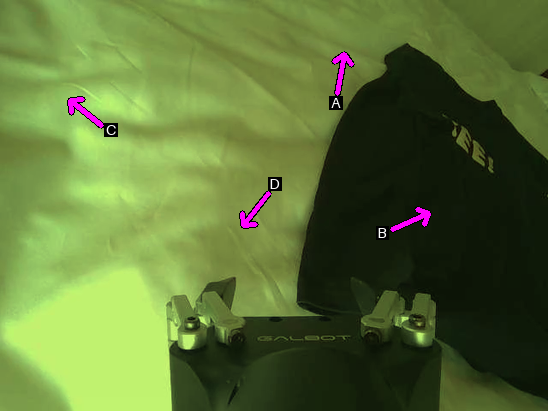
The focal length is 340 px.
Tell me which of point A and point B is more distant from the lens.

Point A

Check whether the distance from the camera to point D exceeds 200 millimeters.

Yes

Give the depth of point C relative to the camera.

Approx. 232 millimeters

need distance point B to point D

Approx. 246 millimeters

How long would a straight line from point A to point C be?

Approx. 404 millimeters

